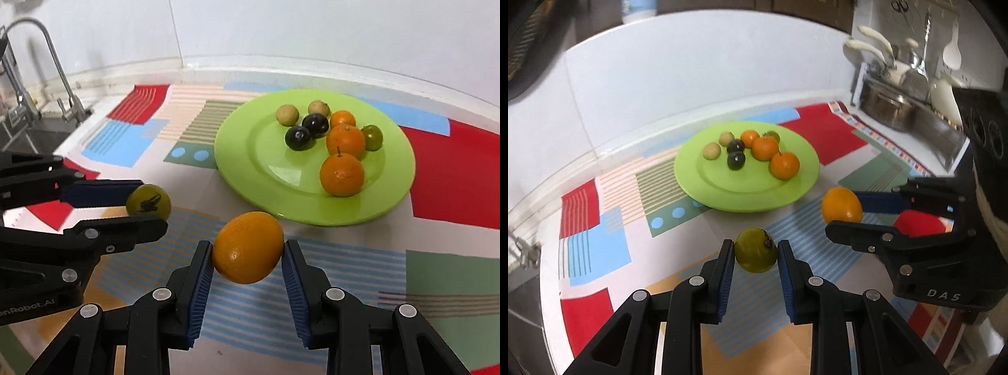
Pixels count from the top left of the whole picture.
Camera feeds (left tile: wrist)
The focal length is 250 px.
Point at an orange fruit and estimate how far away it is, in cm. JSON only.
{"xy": [248, 247], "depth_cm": 10.0}
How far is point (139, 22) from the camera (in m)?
0.334
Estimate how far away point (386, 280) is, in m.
0.163
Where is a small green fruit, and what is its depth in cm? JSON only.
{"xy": [372, 137], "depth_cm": 24.4}
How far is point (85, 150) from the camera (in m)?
0.305
